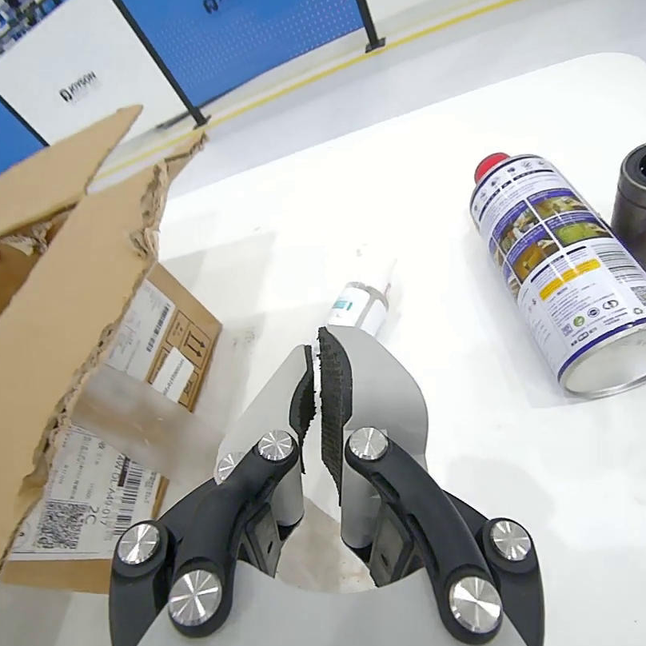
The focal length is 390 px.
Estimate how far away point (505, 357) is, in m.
0.258
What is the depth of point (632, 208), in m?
0.215
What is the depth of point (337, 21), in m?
2.392
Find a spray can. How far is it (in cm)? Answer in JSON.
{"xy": [604, 325], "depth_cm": 17.5}
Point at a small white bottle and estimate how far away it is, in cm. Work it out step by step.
Location: (362, 302)
Edges: (343, 288), (388, 298)
Span in the image = √((388 − 343)² + (298 − 288)²) = 46 px
Actual span ≈ 3.6 cm
Distance = focal length × actual span ÷ span in the image = 390 × 3.6 ÷ 46 = 30.5 cm
